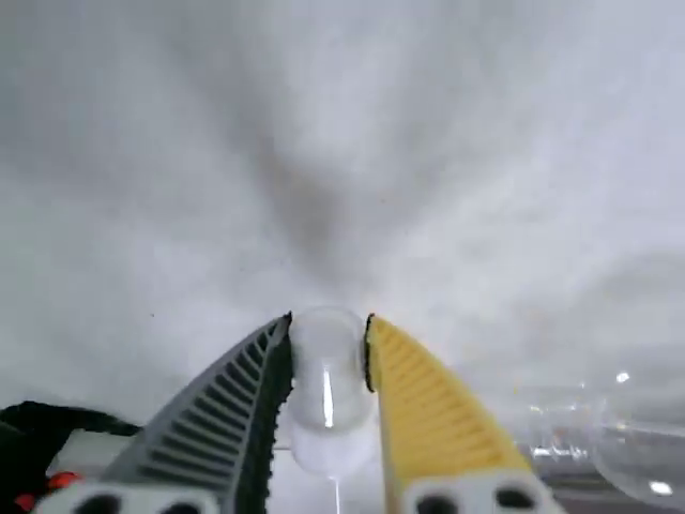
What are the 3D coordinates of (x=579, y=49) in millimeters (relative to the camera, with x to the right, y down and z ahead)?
(42, -37, 86)

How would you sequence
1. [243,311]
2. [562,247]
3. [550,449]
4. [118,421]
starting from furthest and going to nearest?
[118,421]
[550,449]
[243,311]
[562,247]

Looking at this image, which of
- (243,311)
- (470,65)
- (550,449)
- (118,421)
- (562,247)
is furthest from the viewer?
(118,421)

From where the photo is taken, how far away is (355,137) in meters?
0.10

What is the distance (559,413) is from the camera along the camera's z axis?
0.16m

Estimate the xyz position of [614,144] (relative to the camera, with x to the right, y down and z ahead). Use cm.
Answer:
(5.5, -2.3, 9.7)

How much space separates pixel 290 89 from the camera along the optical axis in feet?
0.32

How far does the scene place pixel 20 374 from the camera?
0.20 meters

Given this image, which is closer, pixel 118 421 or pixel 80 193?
pixel 80 193

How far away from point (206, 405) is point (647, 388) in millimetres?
132

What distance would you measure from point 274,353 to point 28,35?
8.5cm

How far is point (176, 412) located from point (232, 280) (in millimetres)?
54

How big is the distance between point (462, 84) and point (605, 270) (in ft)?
0.20

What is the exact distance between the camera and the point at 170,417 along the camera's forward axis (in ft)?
0.30

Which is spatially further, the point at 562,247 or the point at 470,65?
the point at 562,247

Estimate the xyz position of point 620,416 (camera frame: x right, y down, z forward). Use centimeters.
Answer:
(9.2, 5.2, 16.0)

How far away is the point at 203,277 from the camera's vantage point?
142 mm

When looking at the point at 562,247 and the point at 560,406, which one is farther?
the point at 560,406

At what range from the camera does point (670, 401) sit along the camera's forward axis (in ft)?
0.49

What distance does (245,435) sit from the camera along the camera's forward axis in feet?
0.29

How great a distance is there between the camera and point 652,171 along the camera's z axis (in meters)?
0.10

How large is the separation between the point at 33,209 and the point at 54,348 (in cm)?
7.1

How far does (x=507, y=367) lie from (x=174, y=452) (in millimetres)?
106
